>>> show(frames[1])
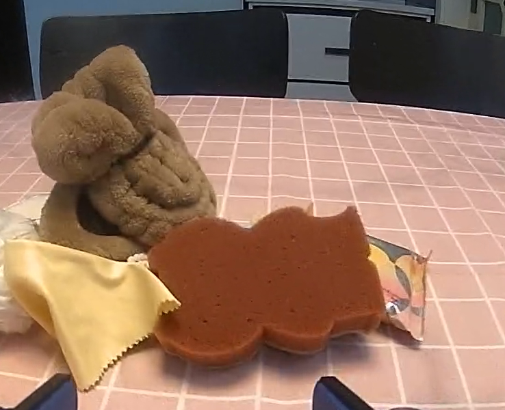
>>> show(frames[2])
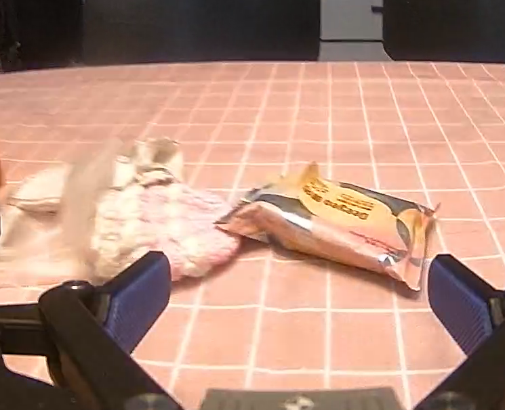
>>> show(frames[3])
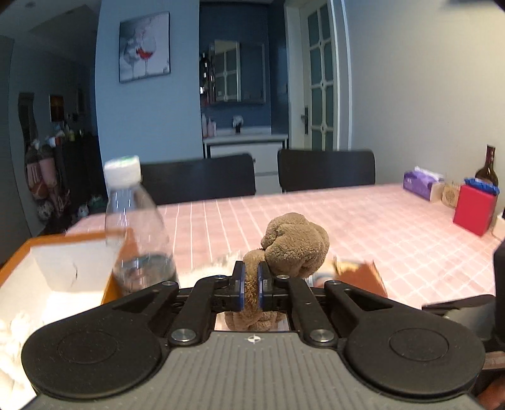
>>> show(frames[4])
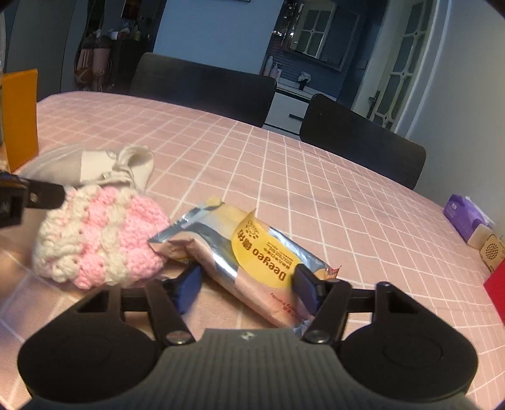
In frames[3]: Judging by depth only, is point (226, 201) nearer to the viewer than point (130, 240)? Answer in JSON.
{"result": false}
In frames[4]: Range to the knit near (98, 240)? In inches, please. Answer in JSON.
{"result_in": 4.8}
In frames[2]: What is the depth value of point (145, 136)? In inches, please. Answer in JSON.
{"result_in": 20.3}
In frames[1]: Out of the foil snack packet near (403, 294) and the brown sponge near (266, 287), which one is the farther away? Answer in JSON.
{"result": "foil snack packet"}
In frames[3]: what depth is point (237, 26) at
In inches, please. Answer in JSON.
{"result_in": 77.6}
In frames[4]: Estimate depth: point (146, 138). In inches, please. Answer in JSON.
{"result_in": 12.8}
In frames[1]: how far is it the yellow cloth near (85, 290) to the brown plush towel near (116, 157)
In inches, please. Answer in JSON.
{"result_in": 2.9}
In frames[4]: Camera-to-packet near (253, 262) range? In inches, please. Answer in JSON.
{"result_in": 5.6}
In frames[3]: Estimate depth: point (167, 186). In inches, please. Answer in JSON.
{"result_in": 27.9}
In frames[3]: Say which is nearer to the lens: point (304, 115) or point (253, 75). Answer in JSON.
{"result": "point (304, 115)"}
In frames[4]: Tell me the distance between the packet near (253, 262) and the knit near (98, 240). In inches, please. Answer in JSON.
{"result_in": 3.9}
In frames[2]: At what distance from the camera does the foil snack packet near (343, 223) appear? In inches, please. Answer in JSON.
{"result_in": 12.0}
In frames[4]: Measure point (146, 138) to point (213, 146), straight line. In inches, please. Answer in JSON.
{"result_in": 4.2}
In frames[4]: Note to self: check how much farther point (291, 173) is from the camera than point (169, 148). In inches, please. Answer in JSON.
{"result_in": 2.0}
